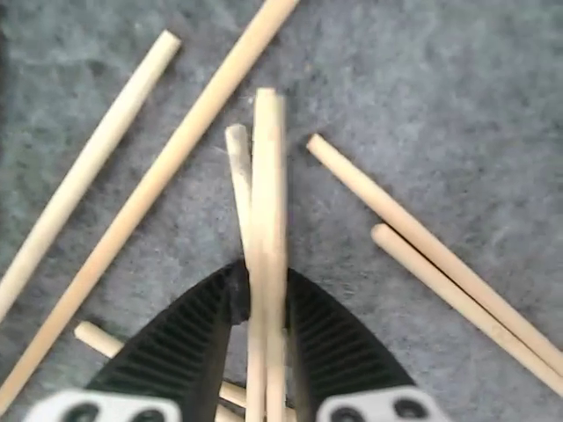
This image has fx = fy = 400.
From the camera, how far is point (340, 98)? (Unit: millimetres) 101 millimetres
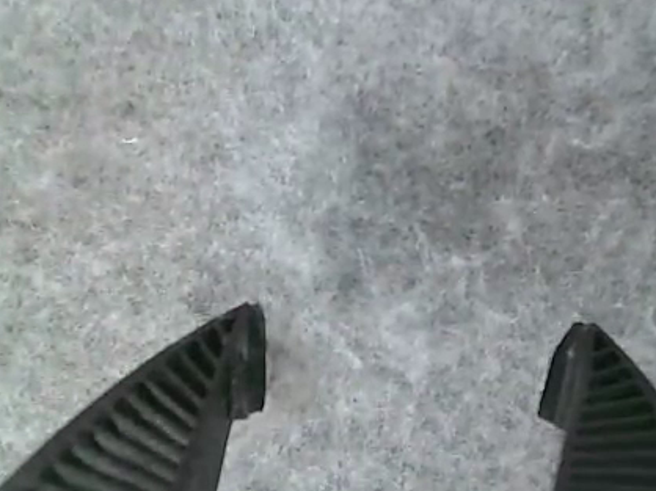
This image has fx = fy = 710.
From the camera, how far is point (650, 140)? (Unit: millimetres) 150 millimetres
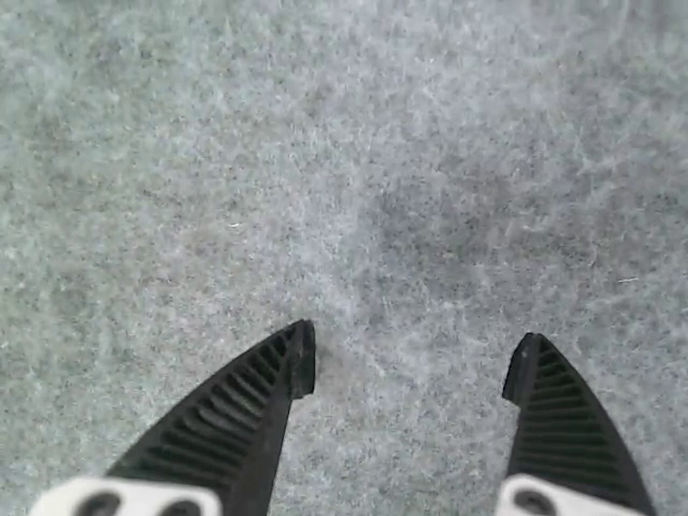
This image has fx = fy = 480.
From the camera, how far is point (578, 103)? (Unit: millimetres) 152 millimetres
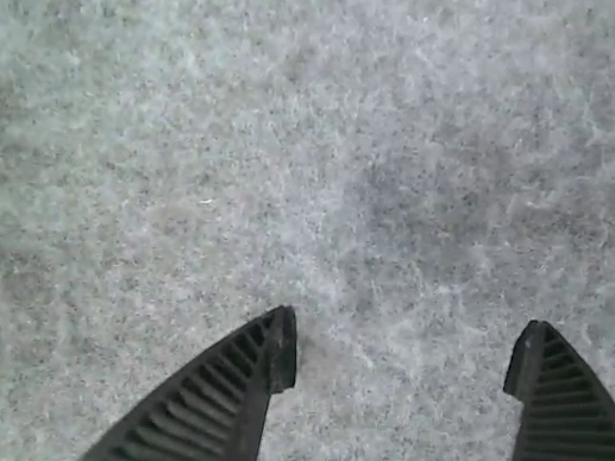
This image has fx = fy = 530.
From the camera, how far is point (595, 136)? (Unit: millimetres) 150 millimetres
